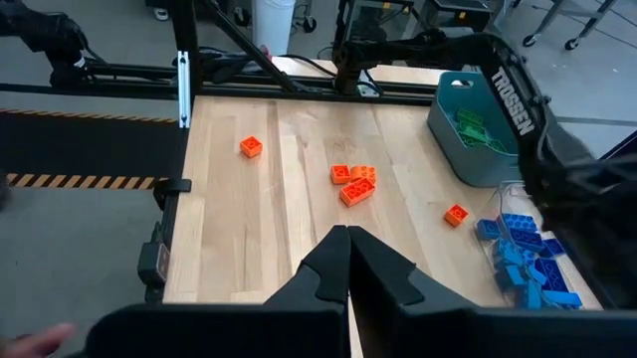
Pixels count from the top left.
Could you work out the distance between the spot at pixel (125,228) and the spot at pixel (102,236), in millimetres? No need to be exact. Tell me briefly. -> About 92 mm apart.
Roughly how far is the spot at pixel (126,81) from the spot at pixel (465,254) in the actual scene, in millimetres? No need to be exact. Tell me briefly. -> Roughly 776 mm.
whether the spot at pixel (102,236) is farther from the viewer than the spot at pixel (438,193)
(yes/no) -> Yes
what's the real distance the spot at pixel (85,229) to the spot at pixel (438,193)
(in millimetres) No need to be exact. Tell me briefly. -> Around 1429 mm.
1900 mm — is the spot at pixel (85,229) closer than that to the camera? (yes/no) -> Yes
